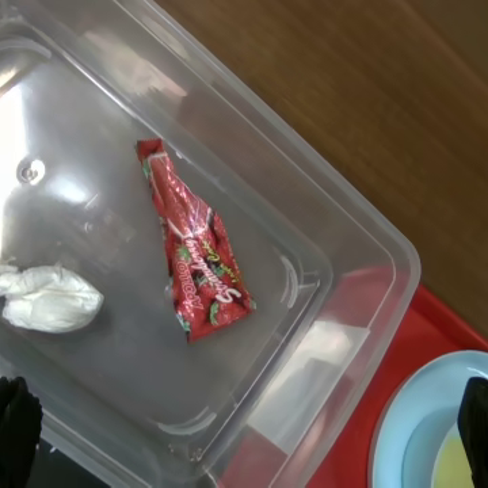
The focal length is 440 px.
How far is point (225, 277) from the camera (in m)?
0.300
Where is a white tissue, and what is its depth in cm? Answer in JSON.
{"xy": [33, 294], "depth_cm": 24.7}
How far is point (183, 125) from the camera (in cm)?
30.7
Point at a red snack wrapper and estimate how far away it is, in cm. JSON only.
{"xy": [198, 251], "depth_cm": 29.5}
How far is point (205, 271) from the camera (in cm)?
29.6
